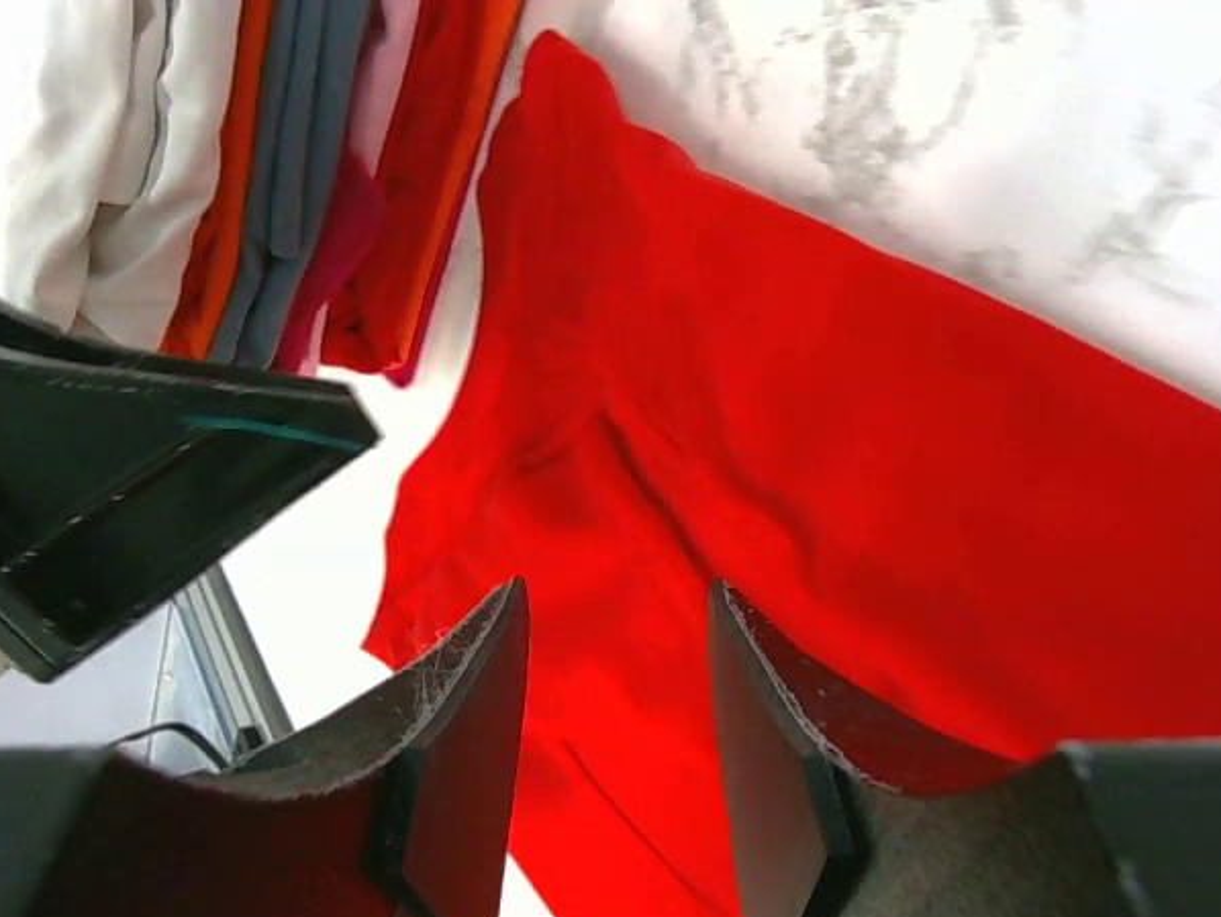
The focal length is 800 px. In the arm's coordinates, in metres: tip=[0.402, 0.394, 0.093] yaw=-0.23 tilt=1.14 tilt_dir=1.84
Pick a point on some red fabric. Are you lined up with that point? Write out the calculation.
Red fabric: at (987, 519)
Where the gripper would land if lowered straight down: (822, 585)
Error right in the image ~ 0.041 m
Error up in the image ~ 0.015 m
Image right, in the arm's axes = (cos(yaw), sin(yaw)) = (cos(-0.23), sin(-0.23)) = (0.974, -0.228)
Image up, in the arm's axes = (-sin(yaw), cos(yaw)) = (0.228, 0.974)
Move = error right * image right + error up * image up = 0.041 * (0.974, -0.228) + 0.015 * (0.228, 0.974) = (0.043, 0.005) m
Target = tip + move = (0.402, 0.394) + (0.043, 0.005) = (0.445, 0.399) m
Length of the move = sqrt(0.043**2 + 0.005**2) = 0.043 m
Lined up (within 0.02 m)? 0.043 >= 0.02, so no
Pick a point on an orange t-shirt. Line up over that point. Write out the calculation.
Orange t-shirt: at (460, 41)
Where the gripper would land if lowered straight down: (822, 585)
Error right in the image ~ -0.132 m
Error up in the image ~ 0.193 m
Image right, in the arm's axes = (cos(yaw), sin(yaw)) = (cos(-0.23), sin(-0.23)) = (0.974, -0.228)
Image up, in the arm's axes = (-sin(yaw), cos(yaw)) = (0.228, 0.974)
Move = error right * image right + error up * image up = -0.132 * (0.974, -0.228) + 0.193 * (0.228, 0.974) = (-0.085, 0.218) m
Target = tip + move = (0.402, 0.394) + (-0.085, 0.218) = (0.317, 0.612) m
Length of the move = sqrt((-0.085)**2 + 0.218**2) = 0.234 m
Already lined up (within 0.02 m)? 0.234 >= 0.02, so no
